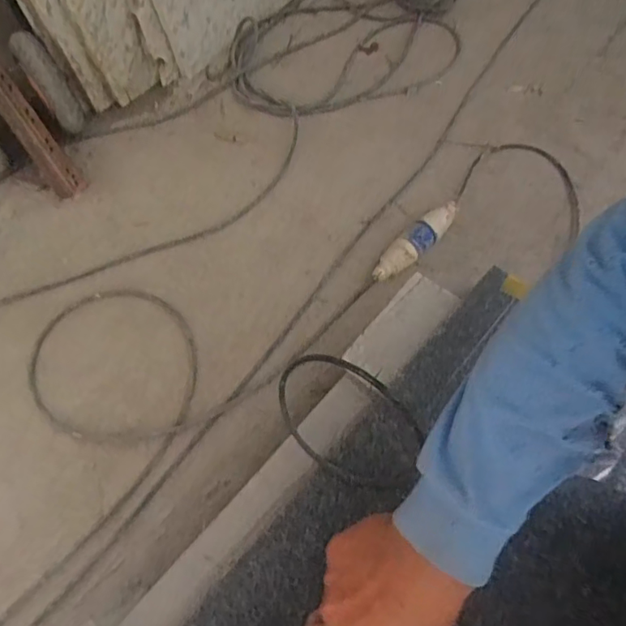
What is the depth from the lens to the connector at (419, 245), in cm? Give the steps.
Edges: (374, 280), (456, 203)
Real size across the line of sight ≈ 18.9 cm
Size in the image = sqrt((456 - 374)^2 + (280 - 203)^2) = 112 px
Focal length ≈ 530 px
Depth = focal length * real size / size in the image = 530 * 18.9 / 112 = 89.4 cm
